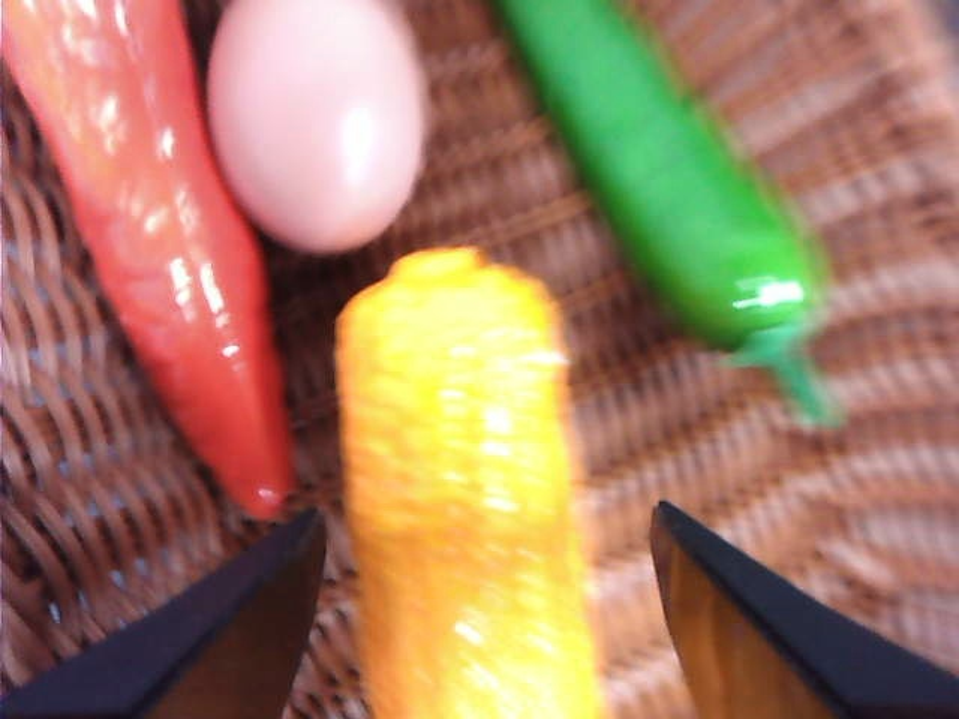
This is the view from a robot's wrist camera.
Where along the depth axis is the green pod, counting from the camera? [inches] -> 5.6 in.
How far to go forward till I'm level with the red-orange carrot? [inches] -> 1.1 in.
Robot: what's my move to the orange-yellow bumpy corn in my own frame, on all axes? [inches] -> Left 0.2 in, up 0.3 in and back 0.2 in.
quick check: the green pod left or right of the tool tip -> Right.
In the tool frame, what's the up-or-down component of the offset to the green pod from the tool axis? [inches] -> Up 2.1 in.
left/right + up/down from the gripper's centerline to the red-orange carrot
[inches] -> Left 2.5 in and up 1.9 in.
